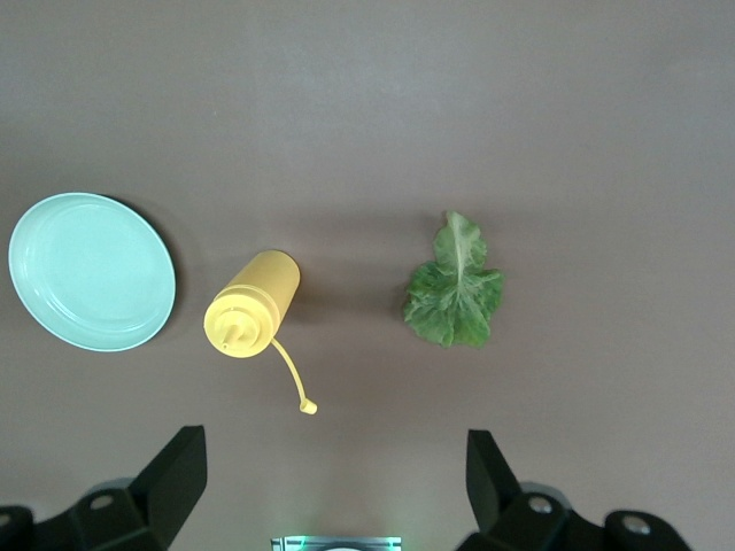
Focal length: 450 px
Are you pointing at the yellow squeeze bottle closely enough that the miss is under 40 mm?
no
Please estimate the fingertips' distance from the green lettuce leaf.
The distance separating the green lettuce leaf from the fingertips is 386 mm.
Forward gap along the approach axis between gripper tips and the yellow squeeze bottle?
The forward offset of the yellow squeeze bottle from the gripper's fingertips along the approach axis is 221 mm.
